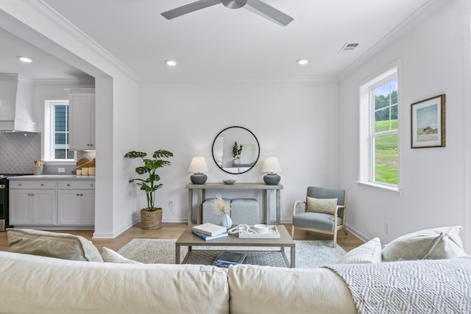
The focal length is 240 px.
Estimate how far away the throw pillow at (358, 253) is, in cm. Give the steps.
Edges: (338, 261), (381, 259)
True size ≈ 21.4 cm
Apparent size = √((381 - 338)² + (261 - 259)²) = 43 px
Distance from the camera = focal length · true size / apparent size = 240 · 21.4 / 43 = 119.4 cm
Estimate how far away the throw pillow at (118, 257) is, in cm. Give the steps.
Edges: (102, 248), (141, 263)
True size ≈ 20.5 cm
Apparent size = √((141 - 102)² + (263 - 248)²) = 42 px
Distance from the camera = focal length · true size / apparent size = 240 · 20.5 / 42 = 117.1 cm
